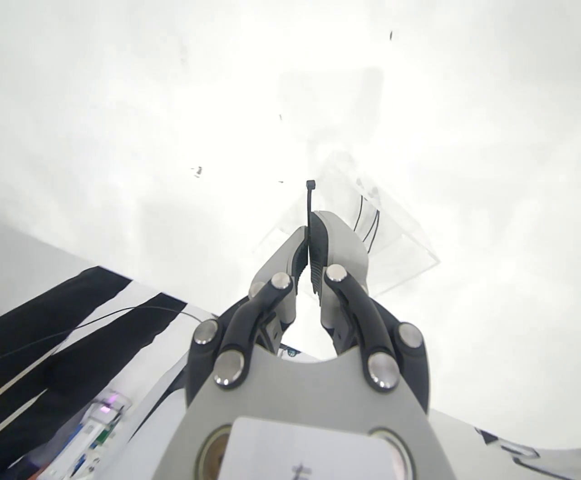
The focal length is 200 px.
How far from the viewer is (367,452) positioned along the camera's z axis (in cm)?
4.4

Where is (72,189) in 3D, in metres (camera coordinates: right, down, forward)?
(-0.267, -0.040, 0.229)

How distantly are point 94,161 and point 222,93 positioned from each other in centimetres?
16.5

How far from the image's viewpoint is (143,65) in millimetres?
148

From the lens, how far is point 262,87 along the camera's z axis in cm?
13.8

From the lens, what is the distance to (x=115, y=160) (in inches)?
7.71

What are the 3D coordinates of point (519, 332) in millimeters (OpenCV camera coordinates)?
(195, 99, 187)

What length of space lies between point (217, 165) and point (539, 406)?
1.429ft

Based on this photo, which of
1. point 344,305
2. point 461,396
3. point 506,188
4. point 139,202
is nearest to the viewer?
point 344,305

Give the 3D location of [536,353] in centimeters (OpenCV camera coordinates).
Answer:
(22.1, 12.4, 19.4)

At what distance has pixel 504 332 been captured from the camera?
0.191 meters

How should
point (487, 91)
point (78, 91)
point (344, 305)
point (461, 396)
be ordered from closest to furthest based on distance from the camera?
point (344, 305) → point (487, 91) → point (78, 91) → point (461, 396)

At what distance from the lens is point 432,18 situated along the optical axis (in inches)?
4.12

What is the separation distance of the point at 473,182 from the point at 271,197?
15.0 cm

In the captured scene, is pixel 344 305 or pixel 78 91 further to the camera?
pixel 78 91

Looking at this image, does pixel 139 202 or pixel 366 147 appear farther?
pixel 139 202

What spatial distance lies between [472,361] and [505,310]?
0.272 ft

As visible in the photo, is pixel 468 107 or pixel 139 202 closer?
pixel 468 107

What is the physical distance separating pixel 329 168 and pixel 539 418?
0.393 metres

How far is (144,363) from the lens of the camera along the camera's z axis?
214.4 cm

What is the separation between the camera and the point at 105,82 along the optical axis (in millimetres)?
161

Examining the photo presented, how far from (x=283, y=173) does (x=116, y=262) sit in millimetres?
287

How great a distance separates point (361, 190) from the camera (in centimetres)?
15.7
